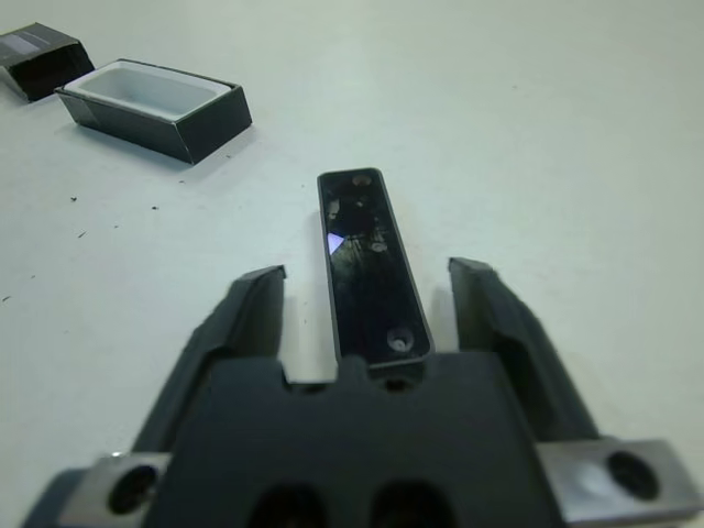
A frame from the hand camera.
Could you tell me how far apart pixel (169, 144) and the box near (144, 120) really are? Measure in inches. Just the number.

0.6

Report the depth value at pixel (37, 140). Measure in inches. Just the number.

7.5

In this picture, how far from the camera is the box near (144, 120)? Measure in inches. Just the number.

6.4

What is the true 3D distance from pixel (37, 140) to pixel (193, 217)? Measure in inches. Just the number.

5.6

